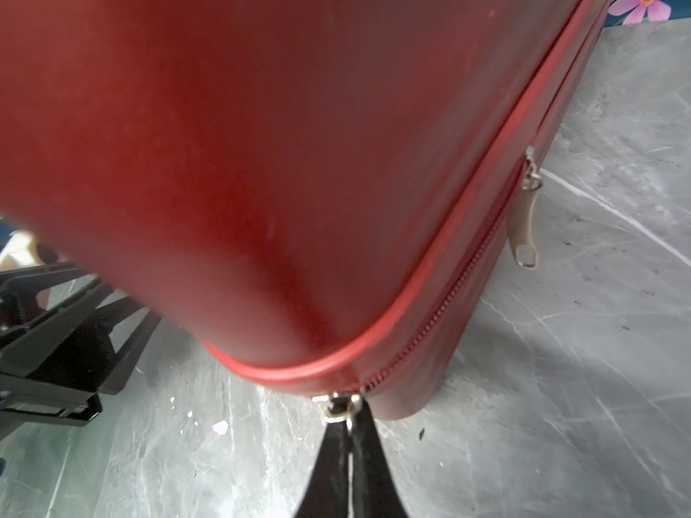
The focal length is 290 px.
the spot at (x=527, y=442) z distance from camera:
16.4cm
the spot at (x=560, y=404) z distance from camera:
16.7cm
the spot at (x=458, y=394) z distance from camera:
18.7cm
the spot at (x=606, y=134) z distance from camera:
24.5cm
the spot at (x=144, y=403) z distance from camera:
27.2cm
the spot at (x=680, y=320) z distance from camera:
16.6cm
